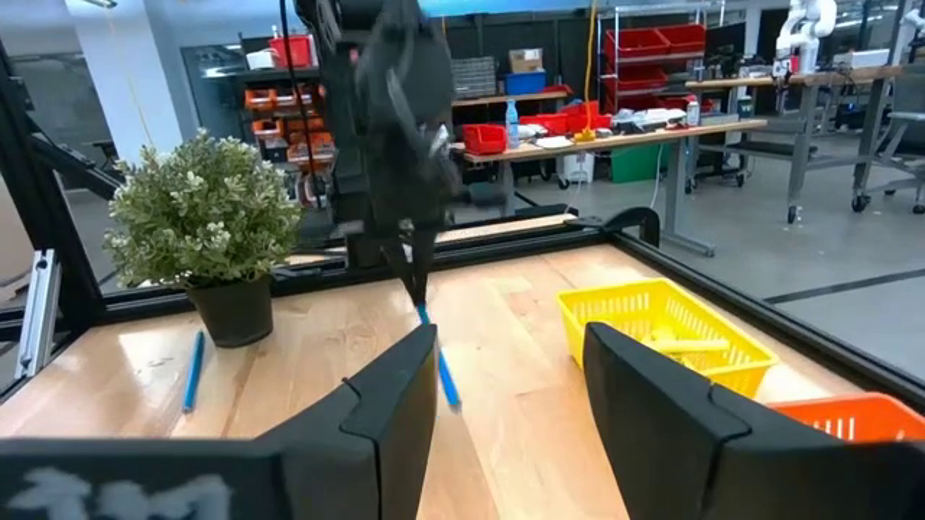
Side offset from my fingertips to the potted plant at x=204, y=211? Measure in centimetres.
Around 26.0 cm left.

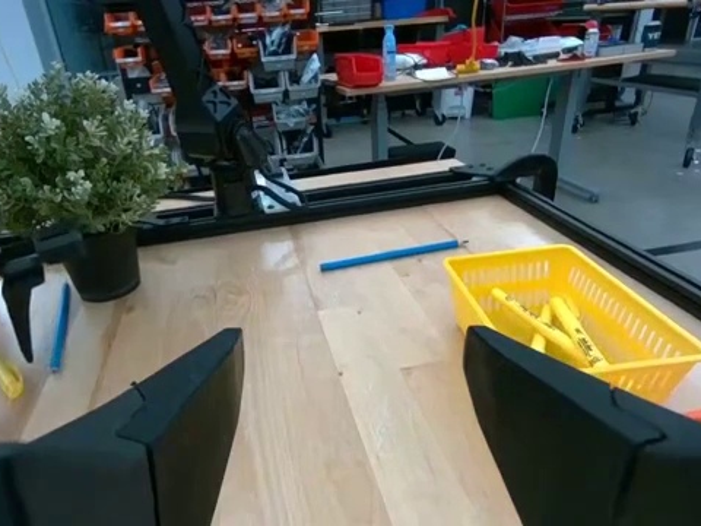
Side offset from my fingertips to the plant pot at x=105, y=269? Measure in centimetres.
Around 21.3 cm left.

